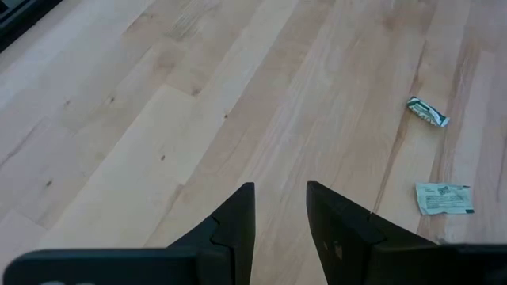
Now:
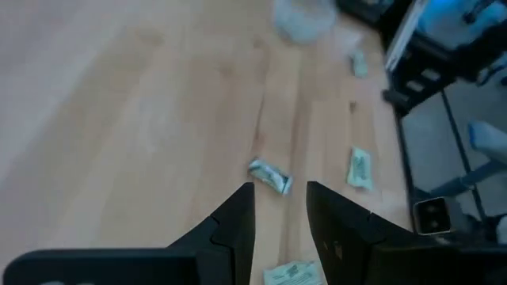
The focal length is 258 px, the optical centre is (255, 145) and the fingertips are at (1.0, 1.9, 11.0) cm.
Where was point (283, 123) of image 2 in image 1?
[445, 70]
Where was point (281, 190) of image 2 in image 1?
[439, 123]
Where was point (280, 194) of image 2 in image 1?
[437, 127]
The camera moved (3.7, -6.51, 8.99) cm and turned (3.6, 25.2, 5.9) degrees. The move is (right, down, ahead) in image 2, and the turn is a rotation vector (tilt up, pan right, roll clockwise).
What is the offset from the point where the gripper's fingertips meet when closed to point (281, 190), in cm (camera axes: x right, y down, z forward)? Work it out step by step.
Match in image 1: (439, 123)
Lens distortion: small
Corrected for the turn = (439, 123) rotated by (-3.6, -25.2, -5.9) degrees = (300, 132)
Shift in y = 132 - 190 = -58 px
Pixels from centre = 132 - 145 = -13 px
Depth = (focal length * move down - pixels from centre * move ahead) / shift = (258 * (-6.51) - (-13) * 8.99) / (-58) = (-1679.58 - (-116.87)) / (-58) = -1562.71 / (-58) = 26.9 cm
Right of the camera = (x - centre x) * depth / focal length = (281 - 255) * 26.9 / 258 = 2.7 cm
Down from the camera = (y - centre y) * depth / focal length = (190 - 145) * 26.9 / 258 = 4.7 cm
From the fingertips = (right, down, depth) - fingertips = (2.7, 4.7, 26.9) - (1.0, 1.9, 11.0) = (1.7, 2.8, 15.9) cm
If I closed now, would that point be between the fingertips? no
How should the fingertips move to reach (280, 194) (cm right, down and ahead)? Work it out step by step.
Match in image 1: (437, 127)
Lens distortion: small
Corrected for the turn = (437, 127) rotated by (-3.6, -25.2, -5.9) degrees = (299, 135)
Shift in y = 135 - 194 = -59 px
Pixels from centre = 135 - 145 = -10 px
Depth = (focal length * move down - pixels from centre * move ahead) / shift = (258 * (-6.51) - (-10) * 8.99) / (-59) = (-1679.58 - (-89.9)) / (-59) = -1589.68 / (-59) = 26.9 cm
Right of the camera = (x - centre x) * depth / focal length = (280 - 255) * 26.9 / 258 = 2.6 cm
Down from the camera = (y - centre y) * depth / focal length = (194 - 145) * 26.9 / 258 = 5.1 cm
From the fingertips = (right, down, depth) - fingertips = (2.6, 5.1, 26.9) - (1.0, 1.9, 11.0) = (1.6, 3.2, 15.9) cm
If I closed now, would that point be between the fingertips? no
